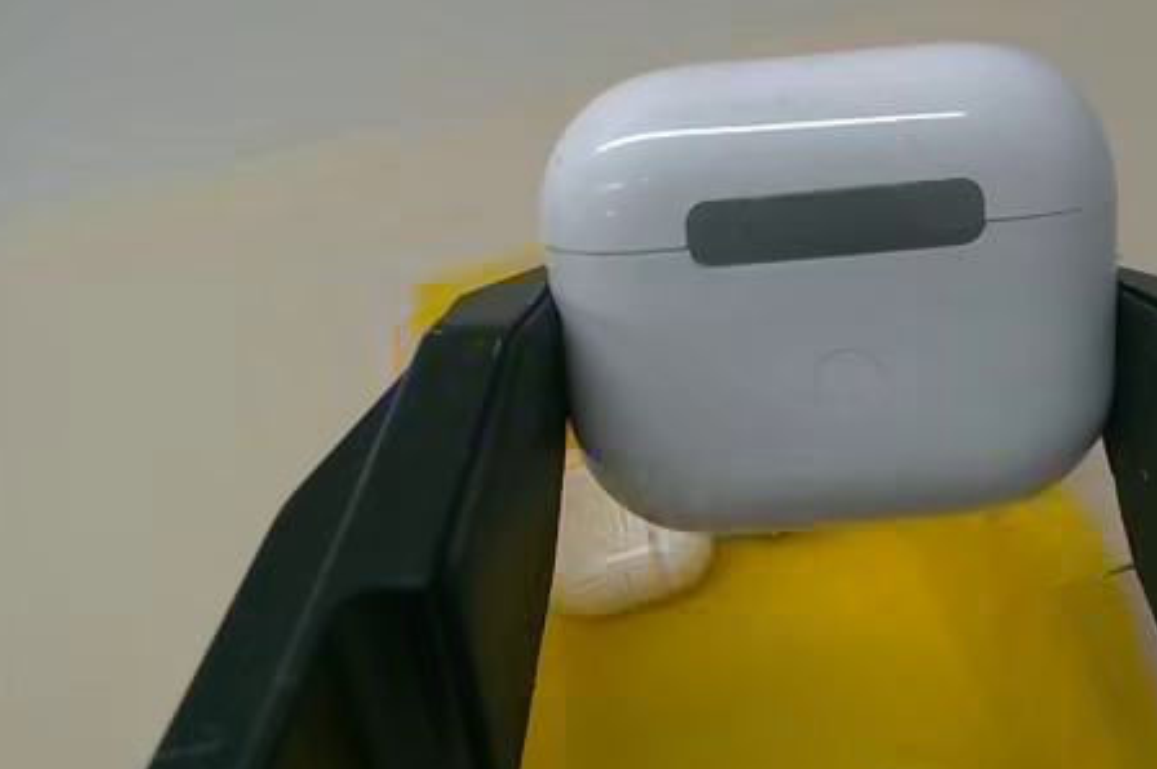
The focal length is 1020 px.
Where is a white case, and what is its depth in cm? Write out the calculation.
Location: (830, 282)
Endpoints: (560, 314), (1116, 263)
Size in pixels = sqrt((1116 - 560)^2 + (314 - 263)^2) = 558 px
True size ≈ 4.8 cm
Depth = focal length * true size / size in pixels = 1020 * 4.8 / 558 = 8.8 cm
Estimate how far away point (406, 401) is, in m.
0.072
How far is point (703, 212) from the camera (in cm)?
8.4
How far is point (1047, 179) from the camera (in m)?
0.084
